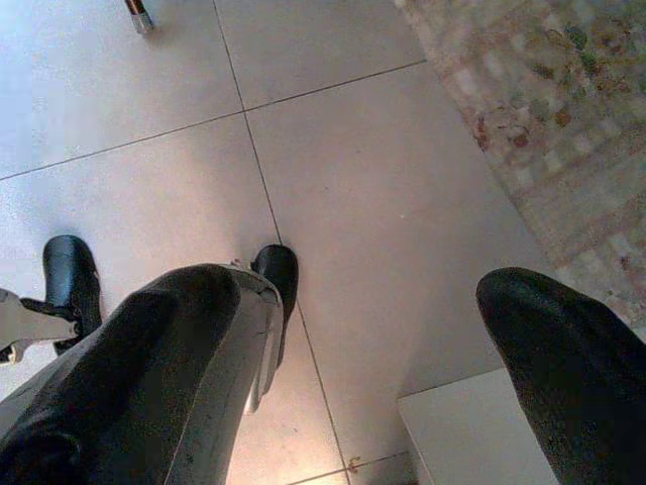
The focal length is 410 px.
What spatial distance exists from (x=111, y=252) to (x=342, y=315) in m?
0.366

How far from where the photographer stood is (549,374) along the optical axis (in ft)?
0.251

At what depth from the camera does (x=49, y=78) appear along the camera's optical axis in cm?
61.6

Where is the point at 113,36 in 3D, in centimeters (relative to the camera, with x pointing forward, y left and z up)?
(61.5, 31.6, 30.4)

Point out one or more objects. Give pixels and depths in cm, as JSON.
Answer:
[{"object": "patterned rug", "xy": [545, 132], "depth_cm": 64.0}, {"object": "pale tiled floor", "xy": [332, 163], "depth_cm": 62.7}]

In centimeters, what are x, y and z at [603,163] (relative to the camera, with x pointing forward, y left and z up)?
(64.4, -44.3, 11.9)

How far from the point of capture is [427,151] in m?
0.633

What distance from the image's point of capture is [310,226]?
24.77 inches

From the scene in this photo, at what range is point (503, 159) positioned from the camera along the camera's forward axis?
0.638 m

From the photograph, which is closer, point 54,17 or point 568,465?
point 568,465

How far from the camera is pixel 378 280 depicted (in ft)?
2.078

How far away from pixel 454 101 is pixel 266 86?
29.1 centimetres

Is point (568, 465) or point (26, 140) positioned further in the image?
point (26, 140)

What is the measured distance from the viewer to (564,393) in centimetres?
7.2

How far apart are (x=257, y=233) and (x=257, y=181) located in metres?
0.080

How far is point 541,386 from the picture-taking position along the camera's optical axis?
7.9 cm
